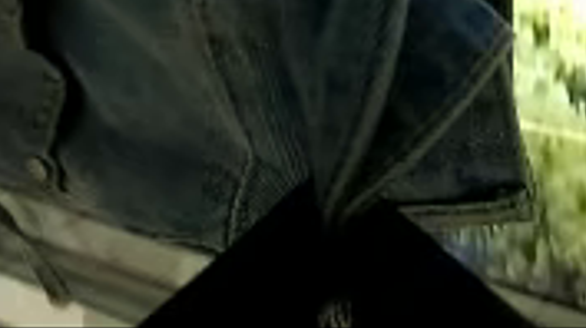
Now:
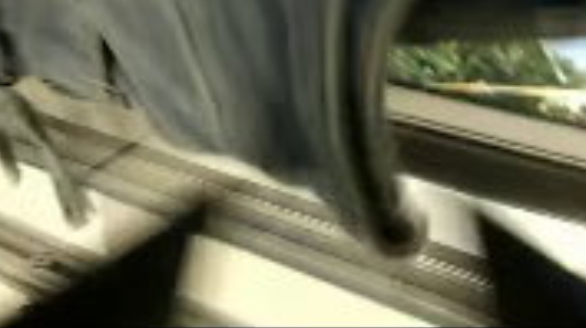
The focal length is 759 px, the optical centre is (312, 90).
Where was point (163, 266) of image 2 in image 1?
on the gripper
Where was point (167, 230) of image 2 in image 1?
on the gripper
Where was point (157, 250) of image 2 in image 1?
on the gripper
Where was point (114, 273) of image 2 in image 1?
on the gripper
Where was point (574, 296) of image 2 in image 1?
on the gripper
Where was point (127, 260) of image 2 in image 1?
on the gripper
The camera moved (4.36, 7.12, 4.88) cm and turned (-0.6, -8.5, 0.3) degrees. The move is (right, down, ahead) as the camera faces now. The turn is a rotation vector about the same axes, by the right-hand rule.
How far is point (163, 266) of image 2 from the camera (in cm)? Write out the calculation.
In image 1: it moves with the camera, so can't triangulate
Depth by eye ≈ 14.4 cm
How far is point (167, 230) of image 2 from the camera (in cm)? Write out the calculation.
In image 1: it moves with the camera, so can't triangulate
Depth by eye ≈ 14.8 cm
